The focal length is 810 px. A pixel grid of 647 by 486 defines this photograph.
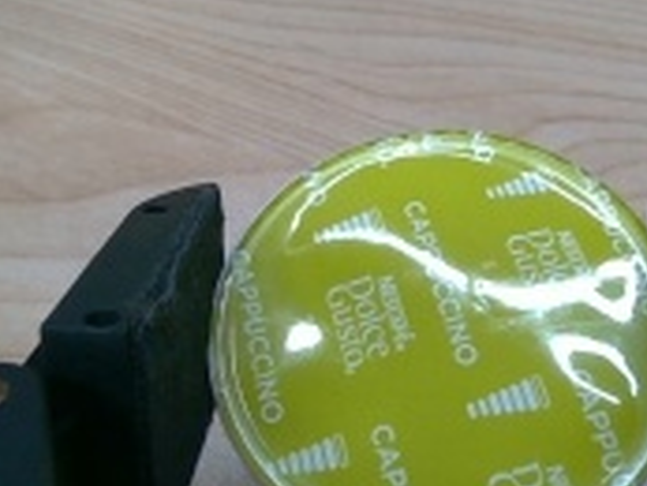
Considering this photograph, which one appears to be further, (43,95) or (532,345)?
(43,95)

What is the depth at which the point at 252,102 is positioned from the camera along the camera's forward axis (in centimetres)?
16.5

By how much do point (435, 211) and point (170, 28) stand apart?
11.1cm

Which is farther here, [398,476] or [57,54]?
[57,54]

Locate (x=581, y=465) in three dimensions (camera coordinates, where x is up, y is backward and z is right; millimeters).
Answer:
(-21, -77, 25)

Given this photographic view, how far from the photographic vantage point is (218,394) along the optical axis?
0.09 m

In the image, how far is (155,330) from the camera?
0.08 meters

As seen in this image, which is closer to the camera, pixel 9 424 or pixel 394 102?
pixel 9 424

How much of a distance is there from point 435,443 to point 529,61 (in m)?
0.11

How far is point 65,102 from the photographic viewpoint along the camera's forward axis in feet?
0.54

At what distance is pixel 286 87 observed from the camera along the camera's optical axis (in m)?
0.17

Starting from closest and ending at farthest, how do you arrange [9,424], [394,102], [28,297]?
[9,424], [28,297], [394,102]

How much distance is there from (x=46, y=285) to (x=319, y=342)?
0.07m

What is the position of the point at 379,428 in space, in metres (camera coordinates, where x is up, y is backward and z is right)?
(-0.018, -0.081, 0.006)

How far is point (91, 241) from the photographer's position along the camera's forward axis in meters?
0.15

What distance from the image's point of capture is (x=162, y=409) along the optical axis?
0.256 feet

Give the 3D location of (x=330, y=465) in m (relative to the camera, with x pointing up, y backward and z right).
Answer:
(-0.022, -0.081, 0.001)

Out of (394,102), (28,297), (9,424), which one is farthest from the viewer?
(394,102)

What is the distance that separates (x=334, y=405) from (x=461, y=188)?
26 mm

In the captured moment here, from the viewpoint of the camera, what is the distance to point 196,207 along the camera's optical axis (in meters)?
0.10

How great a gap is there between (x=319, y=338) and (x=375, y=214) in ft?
0.05

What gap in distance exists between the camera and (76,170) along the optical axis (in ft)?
0.51

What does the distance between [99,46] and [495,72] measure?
8.4 cm
